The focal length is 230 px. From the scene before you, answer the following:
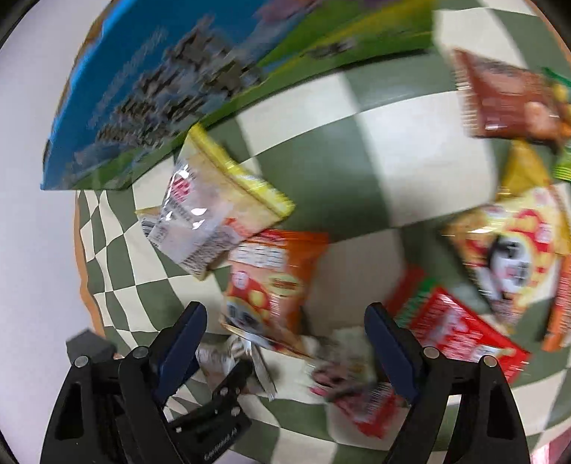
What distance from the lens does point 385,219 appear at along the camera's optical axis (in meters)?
0.122

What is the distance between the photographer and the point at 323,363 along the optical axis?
15.9 cm

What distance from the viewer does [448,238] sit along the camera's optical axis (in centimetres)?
10.6

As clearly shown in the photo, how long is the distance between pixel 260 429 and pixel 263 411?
0.048 m

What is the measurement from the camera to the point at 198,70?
3.26 inches

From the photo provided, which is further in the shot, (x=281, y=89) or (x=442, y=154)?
(x=281, y=89)

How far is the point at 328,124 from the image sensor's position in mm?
124

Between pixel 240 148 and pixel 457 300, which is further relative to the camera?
pixel 240 148

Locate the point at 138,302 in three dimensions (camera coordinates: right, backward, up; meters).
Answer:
(-0.206, -0.262, -0.097)

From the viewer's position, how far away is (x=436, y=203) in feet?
0.349

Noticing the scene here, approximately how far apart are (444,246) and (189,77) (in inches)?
6.39

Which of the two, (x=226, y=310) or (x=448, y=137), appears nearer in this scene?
(x=448, y=137)

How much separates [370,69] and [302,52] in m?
0.045

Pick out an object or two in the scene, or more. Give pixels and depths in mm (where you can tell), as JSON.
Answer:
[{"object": "blue-and-green printed carton", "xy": [181, 82], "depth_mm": 87}, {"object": "orange panda snack bag", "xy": [271, 291], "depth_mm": 143}, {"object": "red packet", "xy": [461, 332], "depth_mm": 107}, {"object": "yellow-edged bag", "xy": [215, 209]}]

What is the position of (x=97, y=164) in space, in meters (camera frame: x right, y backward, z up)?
(-0.147, -0.128, 0.055)

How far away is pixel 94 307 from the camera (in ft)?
1.176

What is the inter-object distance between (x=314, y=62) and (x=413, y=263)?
0.421 ft

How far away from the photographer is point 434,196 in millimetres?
106
